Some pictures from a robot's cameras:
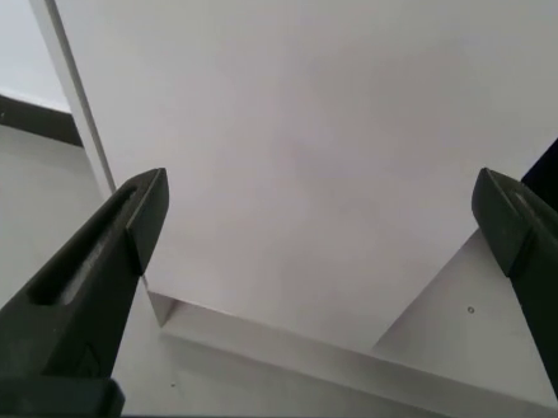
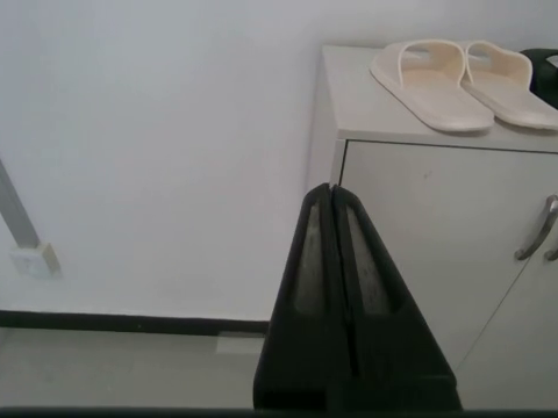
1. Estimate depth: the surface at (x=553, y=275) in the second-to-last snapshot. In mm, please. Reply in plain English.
The distance between the lens and the surface at (x=553, y=275) in the second-to-last snapshot is 86 mm.
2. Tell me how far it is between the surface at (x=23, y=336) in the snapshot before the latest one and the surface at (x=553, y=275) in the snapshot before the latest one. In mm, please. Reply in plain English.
The real-world distance between the surface at (x=23, y=336) in the snapshot before the latest one and the surface at (x=553, y=275) in the snapshot before the latest one is approximately 102 mm.
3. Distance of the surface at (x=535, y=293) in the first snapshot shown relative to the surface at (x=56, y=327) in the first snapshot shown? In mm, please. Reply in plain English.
The real-world distance between the surface at (x=56, y=327) in the first snapshot shown and the surface at (x=535, y=293) in the first snapshot shown is approximately 99 mm.
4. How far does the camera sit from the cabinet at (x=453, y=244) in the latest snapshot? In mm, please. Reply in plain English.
In camera coordinates, the cabinet at (x=453, y=244) in the latest snapshot has a depth of 406 mm.
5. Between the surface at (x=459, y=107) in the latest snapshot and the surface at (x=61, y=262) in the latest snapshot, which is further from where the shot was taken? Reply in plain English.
Of the surface at (x=61, y=262) in the latest snapshot and the surface at (x=459, y=107) in the latest snapshot, the one farther from the camera is the surface at (x=61, y=262) in the latest snapshot.
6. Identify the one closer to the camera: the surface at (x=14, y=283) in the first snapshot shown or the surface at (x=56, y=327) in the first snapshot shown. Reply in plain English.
Comparing how far the surface at (x=14, y=283) in the first snapshot shown and the surface at (x=56, y=327) in the first snapshot shown are from the camera, the nearer is the surface at (x=56, y=327) in the first snapshot shown.
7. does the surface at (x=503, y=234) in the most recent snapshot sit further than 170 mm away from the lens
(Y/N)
Y
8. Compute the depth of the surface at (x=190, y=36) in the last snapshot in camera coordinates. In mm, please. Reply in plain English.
Along the camera's viewing axis, the surface at (x=190, y=36) in the last snapshot is 542 mm out.
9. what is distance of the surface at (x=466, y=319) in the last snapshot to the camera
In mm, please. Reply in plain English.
The camera is separated from the surface at (x=466, y=319) in the last snapshot by 488 mm.
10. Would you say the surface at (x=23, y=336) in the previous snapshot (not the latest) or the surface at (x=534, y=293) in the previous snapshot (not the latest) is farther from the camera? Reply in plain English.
Measured from the camera, the farther of the surface at (x=23, y=336) in the previous snapshot (not the latest) and the surface at (x=534, y=293) in the previous snapshot (not the latest) is the surface at (x=534, y=293) in the previous snapshot (not the latest).
